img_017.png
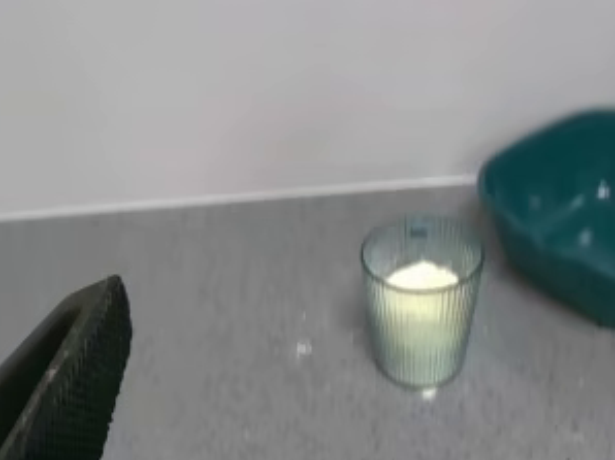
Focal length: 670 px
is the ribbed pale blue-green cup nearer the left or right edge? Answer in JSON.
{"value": "right"}
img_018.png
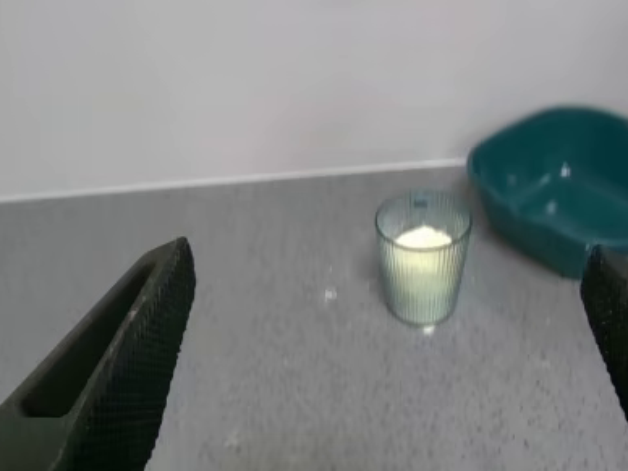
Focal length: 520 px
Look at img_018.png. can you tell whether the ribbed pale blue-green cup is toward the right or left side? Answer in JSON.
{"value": "right"}
